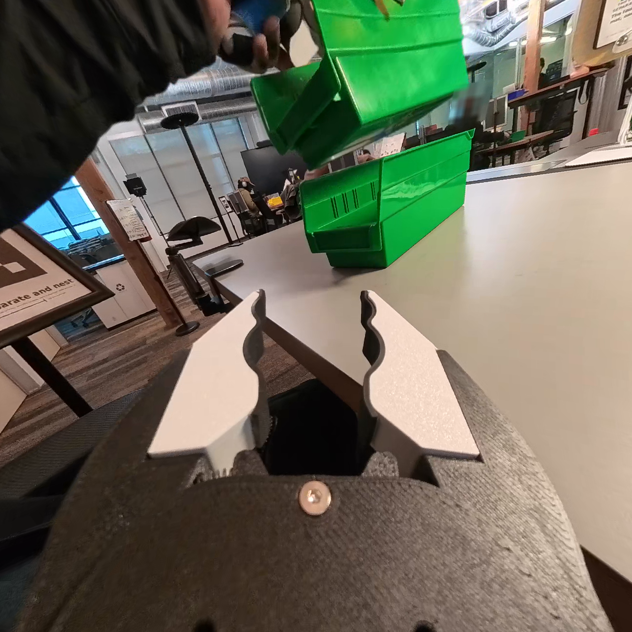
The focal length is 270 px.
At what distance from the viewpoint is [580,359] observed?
4.78 inches

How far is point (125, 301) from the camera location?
3375 millimetres

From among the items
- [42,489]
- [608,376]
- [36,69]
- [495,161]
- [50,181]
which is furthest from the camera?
[495,161]

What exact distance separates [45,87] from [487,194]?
1.815 ft

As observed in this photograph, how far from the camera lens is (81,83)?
0.187 metres

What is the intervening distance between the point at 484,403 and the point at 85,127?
30.2 centimetres

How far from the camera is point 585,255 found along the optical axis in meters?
0.199

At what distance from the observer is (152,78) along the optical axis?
21.4 centimetres

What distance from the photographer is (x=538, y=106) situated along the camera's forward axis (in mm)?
4299

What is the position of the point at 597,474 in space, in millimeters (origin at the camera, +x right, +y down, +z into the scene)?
(88, 50, 83)

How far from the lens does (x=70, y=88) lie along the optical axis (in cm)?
18.4

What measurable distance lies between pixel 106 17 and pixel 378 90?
0.670 ft

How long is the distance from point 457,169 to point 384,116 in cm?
19.3

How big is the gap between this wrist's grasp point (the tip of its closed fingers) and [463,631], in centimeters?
13.2

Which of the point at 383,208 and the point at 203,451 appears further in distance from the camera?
the point at 383,208

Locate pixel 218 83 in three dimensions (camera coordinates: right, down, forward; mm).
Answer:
(-1647, -3920, 4476)

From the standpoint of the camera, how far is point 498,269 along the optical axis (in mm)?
217

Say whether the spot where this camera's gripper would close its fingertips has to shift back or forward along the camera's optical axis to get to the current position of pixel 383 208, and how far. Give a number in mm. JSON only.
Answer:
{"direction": "forward", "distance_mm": 95}

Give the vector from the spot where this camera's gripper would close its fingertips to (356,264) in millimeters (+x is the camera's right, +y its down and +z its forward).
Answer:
(48, -45, 154)

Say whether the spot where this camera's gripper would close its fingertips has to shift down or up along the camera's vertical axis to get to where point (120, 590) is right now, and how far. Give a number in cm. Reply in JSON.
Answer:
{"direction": "down", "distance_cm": 5.6}

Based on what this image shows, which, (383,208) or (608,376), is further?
(383,208)

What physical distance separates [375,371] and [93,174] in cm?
306.8

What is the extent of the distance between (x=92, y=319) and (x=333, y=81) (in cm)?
516.5

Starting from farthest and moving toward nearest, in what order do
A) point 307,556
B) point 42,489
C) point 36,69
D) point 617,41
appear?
point 617,41
point 42,489
point 36,69
point 307,556

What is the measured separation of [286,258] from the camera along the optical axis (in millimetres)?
451

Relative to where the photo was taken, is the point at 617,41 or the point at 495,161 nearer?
the point at 617,41

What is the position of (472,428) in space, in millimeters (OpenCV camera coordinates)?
(40, 29, 68)
